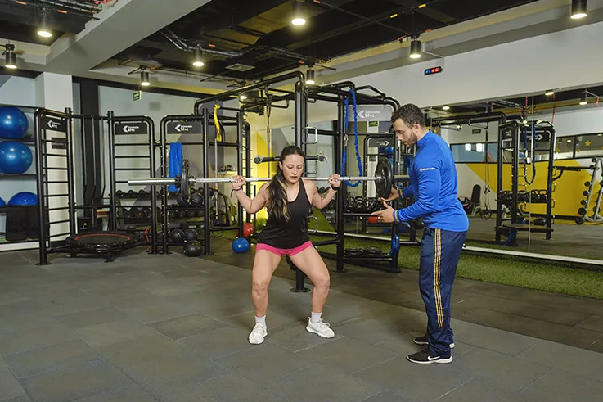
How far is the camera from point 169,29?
5.32 meters

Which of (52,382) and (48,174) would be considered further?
(48,174)

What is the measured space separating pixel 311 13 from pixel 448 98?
2.15m

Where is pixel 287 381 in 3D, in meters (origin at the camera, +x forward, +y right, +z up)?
(2.16, -0.07, -0.86)

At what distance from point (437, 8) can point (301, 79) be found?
1.80m

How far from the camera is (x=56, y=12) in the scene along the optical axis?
14.6ft

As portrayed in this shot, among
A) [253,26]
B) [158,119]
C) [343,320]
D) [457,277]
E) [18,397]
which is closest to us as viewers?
[18,397]

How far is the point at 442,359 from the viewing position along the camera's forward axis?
2356mm

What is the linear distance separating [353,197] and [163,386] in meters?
5.11

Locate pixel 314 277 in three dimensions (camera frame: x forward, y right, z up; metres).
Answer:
(2.69, 0.08, -0.45)

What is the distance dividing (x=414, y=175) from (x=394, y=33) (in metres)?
3.56

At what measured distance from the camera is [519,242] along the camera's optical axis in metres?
5.51

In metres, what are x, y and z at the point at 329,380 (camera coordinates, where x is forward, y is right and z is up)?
(2.17, 0.13, -0.86)

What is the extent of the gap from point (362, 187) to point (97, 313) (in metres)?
4.49

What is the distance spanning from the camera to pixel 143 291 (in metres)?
3.99

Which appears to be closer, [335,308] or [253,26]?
[335,308]

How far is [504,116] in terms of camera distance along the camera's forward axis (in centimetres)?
543

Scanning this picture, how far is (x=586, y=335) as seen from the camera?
279 centimetres

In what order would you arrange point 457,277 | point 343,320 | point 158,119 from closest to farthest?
point 343,320 → point 457,277 → point 158,119

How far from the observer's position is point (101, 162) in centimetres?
736

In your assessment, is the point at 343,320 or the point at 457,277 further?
the point at 457,277

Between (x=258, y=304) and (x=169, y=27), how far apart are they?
3.98 meters

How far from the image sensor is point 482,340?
107 inches
